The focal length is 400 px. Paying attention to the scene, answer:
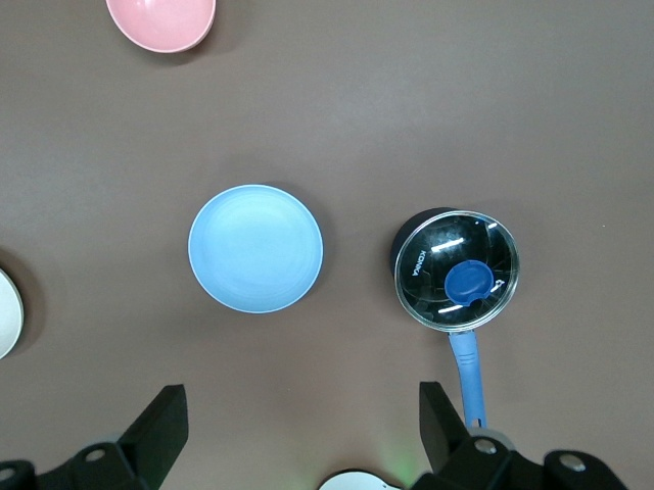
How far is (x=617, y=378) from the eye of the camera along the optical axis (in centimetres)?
65.8

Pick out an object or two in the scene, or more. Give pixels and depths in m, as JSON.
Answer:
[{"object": "blue plate", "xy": [254, 249], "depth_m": 0.616}]

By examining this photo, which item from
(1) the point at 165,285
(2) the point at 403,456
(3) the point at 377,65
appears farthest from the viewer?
(2) the point at 403,456

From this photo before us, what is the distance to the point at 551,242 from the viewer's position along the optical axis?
24.12 inches

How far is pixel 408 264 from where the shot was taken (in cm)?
52.9

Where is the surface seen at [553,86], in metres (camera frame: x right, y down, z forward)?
(0.322, -0.231, 0.564)

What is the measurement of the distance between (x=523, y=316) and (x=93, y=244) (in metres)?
0.688

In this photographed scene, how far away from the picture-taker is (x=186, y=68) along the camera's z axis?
555 millimetres

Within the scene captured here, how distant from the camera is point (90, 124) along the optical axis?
0.571m

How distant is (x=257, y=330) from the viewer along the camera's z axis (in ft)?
2.070

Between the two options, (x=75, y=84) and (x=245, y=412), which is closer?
(x=75, y=84)

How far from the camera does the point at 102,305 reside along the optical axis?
2.033 feet

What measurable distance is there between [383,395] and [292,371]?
0.157 meters

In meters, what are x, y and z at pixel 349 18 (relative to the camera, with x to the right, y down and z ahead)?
(0.028, -0.316, 0.543)

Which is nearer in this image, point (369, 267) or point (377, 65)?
point (377, 65)

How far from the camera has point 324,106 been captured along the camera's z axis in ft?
1.870

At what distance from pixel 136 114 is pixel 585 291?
74.1cm

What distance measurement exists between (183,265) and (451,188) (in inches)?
16.83
